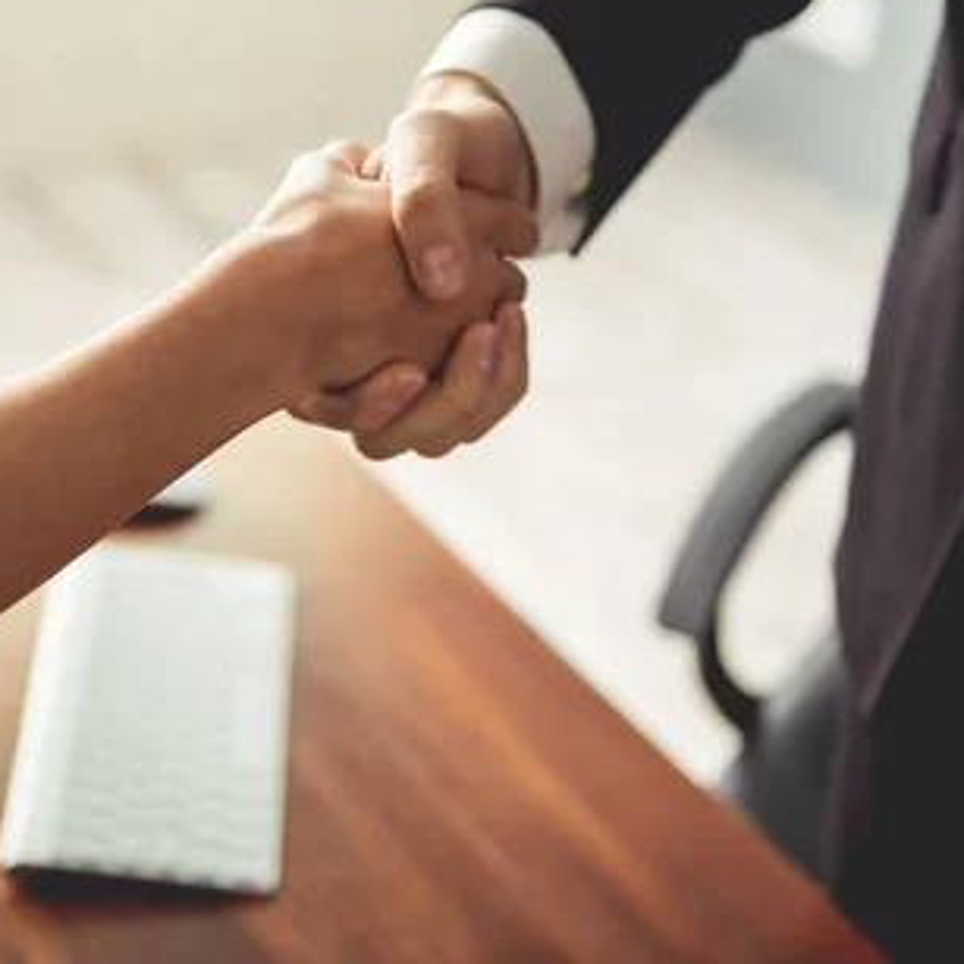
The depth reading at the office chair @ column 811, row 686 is 1.6 m.
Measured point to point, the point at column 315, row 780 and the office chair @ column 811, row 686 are 0.4 m apart.
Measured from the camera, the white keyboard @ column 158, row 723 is 1.3 m away.
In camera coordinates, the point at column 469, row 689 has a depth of 1.3 m.
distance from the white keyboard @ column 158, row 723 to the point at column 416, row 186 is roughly 0.3 m
